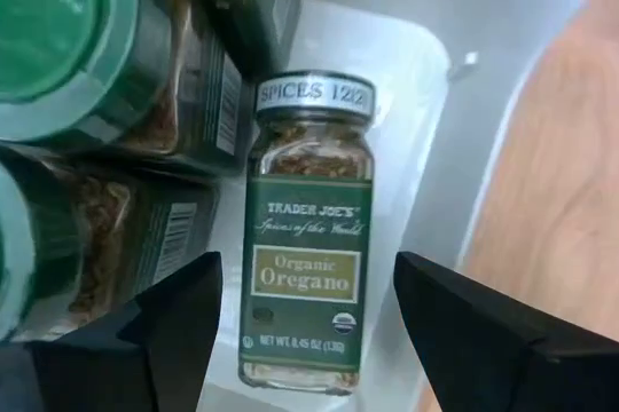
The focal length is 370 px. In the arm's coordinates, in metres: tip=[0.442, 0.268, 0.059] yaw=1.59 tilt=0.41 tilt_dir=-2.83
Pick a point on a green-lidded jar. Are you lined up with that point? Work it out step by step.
Green-lidded jar: at (42, 70)
Going straight down, the gripper lands at: (308, 272)
Error right in the image: about -0.039 m
Error up in the image: about 0.040 m
Image right, in the arm's axes = (cos(yaw), sin(yaw)) = (cos(1.59), sin(1.59)) = (-0.019, 1.000)
Image up, in the arm's axes = (-sin(yaw), cos(yaw)) = (-1.000, -0.019)
Move = error right * image right + error up * image up = -0.039 * (-0.019, 1.000) + 0.040 * (-1.000, -0.019) = (-0.039, -0.040) m
Goal = tip + move = (0.442, 0.268) + (-0.039, -0.040) = (0.403, 0.228) m
Distance to move = sqrt((-0.039)^2 + (-0.040)^2) = 0.056 m
Lined up (within 0.02 m)? 0.056 >= 0.02, so no
